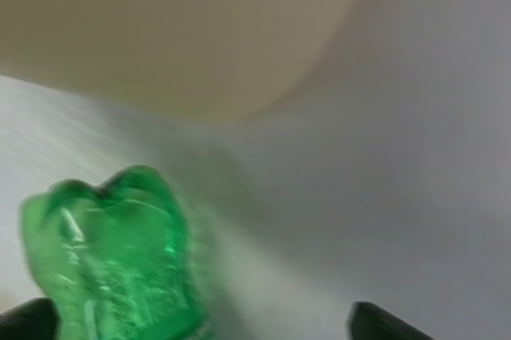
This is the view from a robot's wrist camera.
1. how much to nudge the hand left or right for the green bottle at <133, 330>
Roughly 0.023 meters to the left for the green bottle at <133, 330>.
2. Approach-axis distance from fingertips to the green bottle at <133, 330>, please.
Approximately 0.008 meters.
